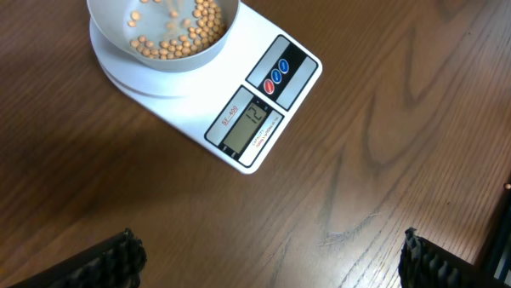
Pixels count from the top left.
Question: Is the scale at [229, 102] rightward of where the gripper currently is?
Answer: no

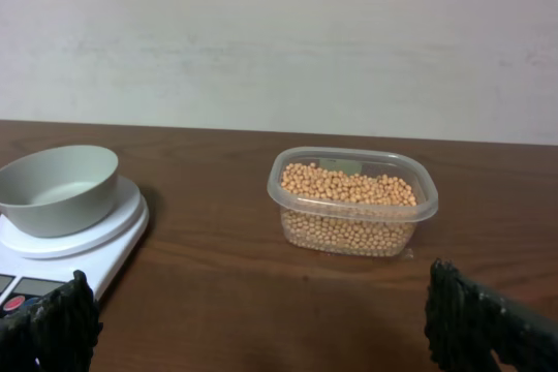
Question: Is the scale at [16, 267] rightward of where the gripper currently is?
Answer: no

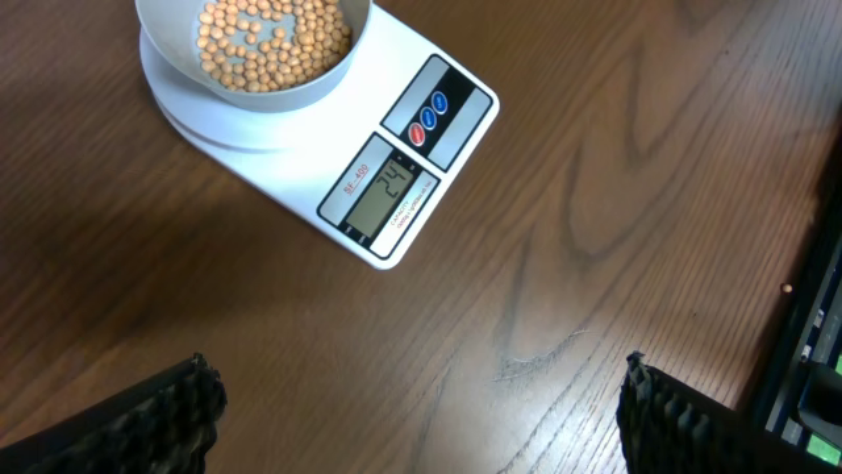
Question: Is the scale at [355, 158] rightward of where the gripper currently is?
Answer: no

